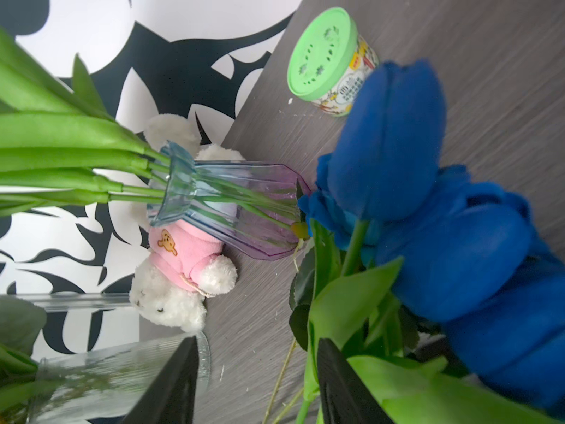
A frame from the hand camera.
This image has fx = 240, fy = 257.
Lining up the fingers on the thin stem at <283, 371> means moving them 16 millimeters right and 154 millimeters down.
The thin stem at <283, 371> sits 241 millimeters from the camera.
